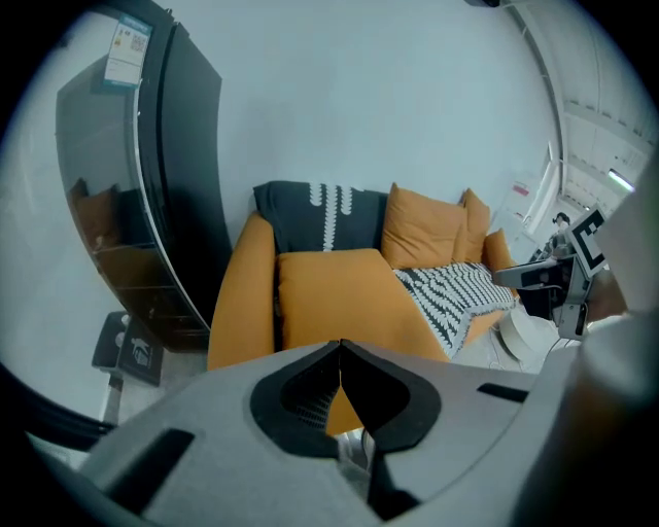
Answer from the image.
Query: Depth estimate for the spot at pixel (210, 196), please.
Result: approximately 427mm
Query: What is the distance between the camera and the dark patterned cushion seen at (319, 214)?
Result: approximately 606mm
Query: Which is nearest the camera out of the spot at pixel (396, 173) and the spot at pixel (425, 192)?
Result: the spot at pixel (396, 173)
